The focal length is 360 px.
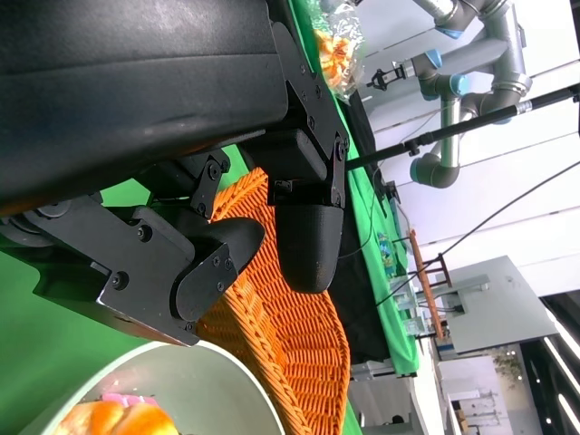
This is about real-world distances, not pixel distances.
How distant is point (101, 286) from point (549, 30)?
2.075 metres

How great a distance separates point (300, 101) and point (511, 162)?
6.696ft

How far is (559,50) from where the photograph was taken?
62.69 inches

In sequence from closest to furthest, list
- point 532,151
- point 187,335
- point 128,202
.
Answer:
point 187,335
point 128,202
point 532,151

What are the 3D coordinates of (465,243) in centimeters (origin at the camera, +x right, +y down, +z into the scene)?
(98.1, 14.5, 205.4)

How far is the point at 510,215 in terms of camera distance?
1945 millimetres

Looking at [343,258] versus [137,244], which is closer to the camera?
[137,244]

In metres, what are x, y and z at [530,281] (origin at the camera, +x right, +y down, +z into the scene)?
(1.404, 0.378, 2.107)

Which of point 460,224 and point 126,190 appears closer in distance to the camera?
point 126,190

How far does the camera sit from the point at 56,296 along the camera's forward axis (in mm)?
82

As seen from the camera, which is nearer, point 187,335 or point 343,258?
point 187,335

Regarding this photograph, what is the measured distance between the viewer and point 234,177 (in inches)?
19.67

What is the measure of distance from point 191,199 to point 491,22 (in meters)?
1.678

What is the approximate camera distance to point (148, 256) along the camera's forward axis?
0.088 m

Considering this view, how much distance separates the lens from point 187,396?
25.2cm

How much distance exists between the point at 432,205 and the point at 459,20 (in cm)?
93.0

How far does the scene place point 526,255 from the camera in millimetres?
2035

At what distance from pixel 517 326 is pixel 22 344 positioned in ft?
4.785

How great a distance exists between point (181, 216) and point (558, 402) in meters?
6.069

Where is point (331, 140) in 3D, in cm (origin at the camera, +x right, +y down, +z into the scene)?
(1.3, -2.9, 13.2)

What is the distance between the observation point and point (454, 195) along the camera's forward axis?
1.928 m

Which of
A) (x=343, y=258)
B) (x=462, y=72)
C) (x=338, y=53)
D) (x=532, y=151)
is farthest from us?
(x=532, y=151)

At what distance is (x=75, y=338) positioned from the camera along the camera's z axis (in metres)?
0.234
